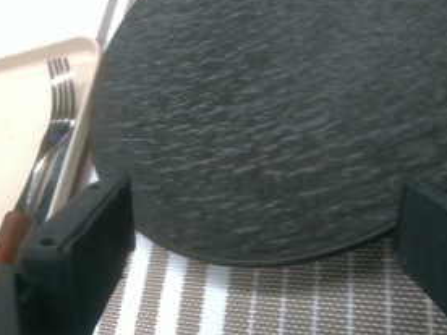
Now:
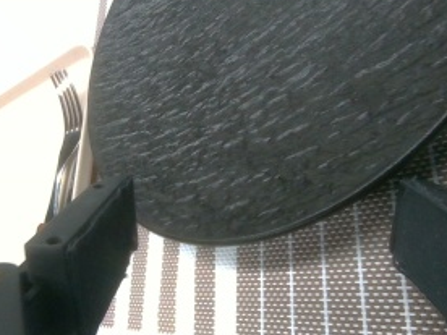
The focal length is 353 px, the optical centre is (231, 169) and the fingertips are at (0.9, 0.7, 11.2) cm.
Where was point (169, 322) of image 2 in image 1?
[147, 333]
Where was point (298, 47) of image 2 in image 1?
[317, 95]
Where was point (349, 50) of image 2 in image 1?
[364, 110]
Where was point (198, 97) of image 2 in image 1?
[210, 119]
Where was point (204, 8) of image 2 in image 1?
[227, 36]
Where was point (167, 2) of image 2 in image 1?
[189, 20]
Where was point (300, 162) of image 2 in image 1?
[312, 201]
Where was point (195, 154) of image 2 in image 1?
[203, 173]
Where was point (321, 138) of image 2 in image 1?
[333, 183]
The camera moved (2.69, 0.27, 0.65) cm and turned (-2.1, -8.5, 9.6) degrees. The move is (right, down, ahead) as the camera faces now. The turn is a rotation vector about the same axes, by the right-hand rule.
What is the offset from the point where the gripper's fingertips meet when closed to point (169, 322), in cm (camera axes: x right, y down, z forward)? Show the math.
Match in image 1: (147, 333)
Lens distortion: small
Corrected for the turn = (147, 333) rotated by (2.1, 8.5, -9.6) degrees = (228, 322)
Shift in x = 228 - 169 = 59 px
Pixels from centre = 228 - 231 = -3 px
Depth = (focal length * move right - pixels from centre * move ahead) / shift = (353 * 2.69 - (-3) * 0.65) / 59 = (949.57 - (-1.95)) / 59 = 951.52 / 59 = 16.1 cm
Right of the camera = (x - centre x) * depth / focal length = (169 - 231) * 16.1 / 353 = -2.8 cm
Down from the camera = (y - centre y) * depth / focal length = (322 - 169) * 16.1 / 353 = 7.0 cm
Offset = (right, down, depth) - fingertips = (-2.8, 7.0, 16.1) - (0.9, 0.7, 11.2) = (-3.7, 6.3, 4.9) cm
If I closed now, would that point be between the fingertips? no
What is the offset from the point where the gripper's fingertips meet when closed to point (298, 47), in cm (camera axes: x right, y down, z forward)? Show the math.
Match in image 1: (317, 95)
Lens distortion: small
Corrected for the turn = (317, 95) rotated by (2.1, 8.5, -9.6) degrees = (360, 59)
Shift in x = 360 - 298 = 62 px
Pixels from centre = 360 - 231 = 129 px
Depth = (focal length * move right - pixels from centre * move ahead) / shift = (353 * 2.69 - 129 * 0.65) / 62 = (949.57 - 83.85) / 62 = 865.72 / 62 = 14.0 cm
Right of the camera = (x - centre x) * depth / focal length = (298 - 231) * 14.0 / 353 = 2.7 cm
Down from the camera = (y - centre y) * depth / focal length = (47 - 169) * 14.0 / 353 = -4.8 cm
Offset = (right, down, depth) - fingertips = (2.7, -4.8, 14.0) - (0.9, 0.7, 11.2) = (1.8, -5.5, 2.8) cm
If I closed now, would that point be between the fingertips? no
